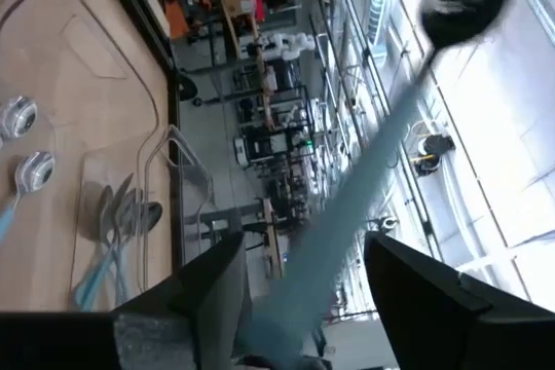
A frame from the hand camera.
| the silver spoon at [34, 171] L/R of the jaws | Left. |
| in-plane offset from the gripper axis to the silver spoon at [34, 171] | 219 mm left, then 33 mm down. |
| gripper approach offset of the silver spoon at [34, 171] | 178 mm. |
